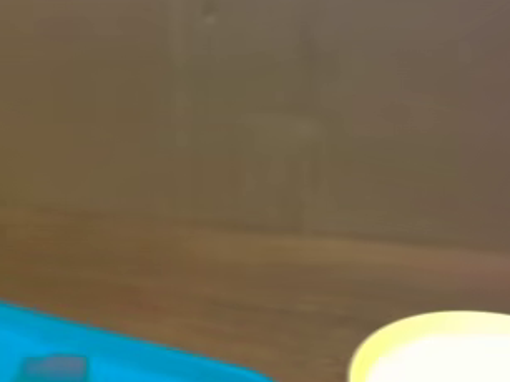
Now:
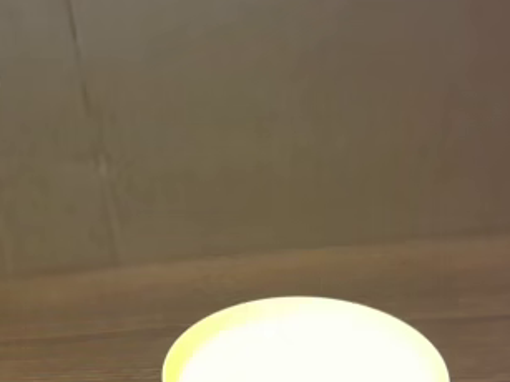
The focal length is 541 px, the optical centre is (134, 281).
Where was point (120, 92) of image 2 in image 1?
[347, 41]
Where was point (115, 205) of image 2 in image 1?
[310, 168]
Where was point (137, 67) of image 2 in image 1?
[374, 13]
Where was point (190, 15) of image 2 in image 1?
out of view
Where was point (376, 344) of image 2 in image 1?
out of view
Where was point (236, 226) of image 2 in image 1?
[449, 214]
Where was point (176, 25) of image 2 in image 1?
out of view
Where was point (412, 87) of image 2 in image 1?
out of view
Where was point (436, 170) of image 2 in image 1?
out of view
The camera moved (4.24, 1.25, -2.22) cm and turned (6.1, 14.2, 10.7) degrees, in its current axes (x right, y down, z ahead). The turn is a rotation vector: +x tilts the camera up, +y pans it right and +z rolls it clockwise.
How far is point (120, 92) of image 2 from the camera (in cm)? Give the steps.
Same point in image 1: (347, 41)
Lens distortion: small
Without the rotation = (347, 41) rotated by (-6.1, -14.2, -10.7) degrees = (161, 98)
Parallax in x = 161 − 120 = 41 px
Pixels from centre = 161 − 134 = 27 px
Depth = (focal length × move right − pixels from centre × move ahead) ÷ parallax = (541 × 4.24 − 27 × (-2.22)) ÷ 41 = (2293.84 − (-59.94)) ÷ 41 = 2353.78 ÷ 41 = 57.4 cm
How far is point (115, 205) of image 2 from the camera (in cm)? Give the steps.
Same point in image 1: (310, 168)
Lens distortion: small
Without the rotation = (310, 168) rotated by (-6.1, -14.2, -10.7) degrees = (152, 214)
Parallax in x = 152 − 115 = 37 px
Pixels from centre = 152 − 134 = 18 px
Depth = (focal length × move right − pixels from centre × move ahead) ÷ parallax = (541 × 4.24 − 18 × (-2.22)) ÷ 37 = (2293.84 − (-39.96)) ÷ 37 = 2333.8 ÷ 37 = 63.1 cm
